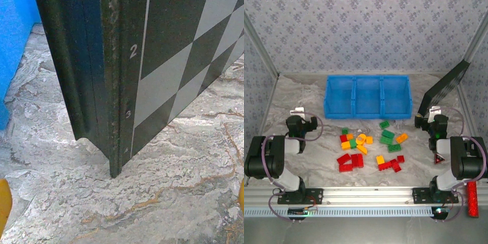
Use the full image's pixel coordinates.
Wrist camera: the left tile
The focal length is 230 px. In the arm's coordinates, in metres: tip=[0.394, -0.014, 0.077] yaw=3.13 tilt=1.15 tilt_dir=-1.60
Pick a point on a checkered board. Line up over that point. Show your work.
Checkered board: pixel (200, 47)
Going straight down, the gripper lands at: (123, 224)
Error right in the image ≈ 0.043 m
Error up in the image ≈ 0.074 m
Image right, in the arm's axes = (cos(yaw), sin(yaw)) = (cos(3.13), sin(3.13)) = (-1.000, 0.012)
Image up, in the arm's axes = (-sin(yaw), cos(yaw)) = (-0.012, -1.000)
Move = error right · image right + error up · image up = 0.043 · (-1.000, 0.012) + 0.074 · (-0.012, -1.000) = (-0.044, -0.073) m
Goal = tip + move = (0.394, -0.014) + (-0.044, -0.073) = (0.350, -0.087) m
Distance to move = √((-0.044)² + (-0.073)²) = 0.085 m
Lined up to begin with (within 0.02 m)? 0.085 ≥ 0.02, so no
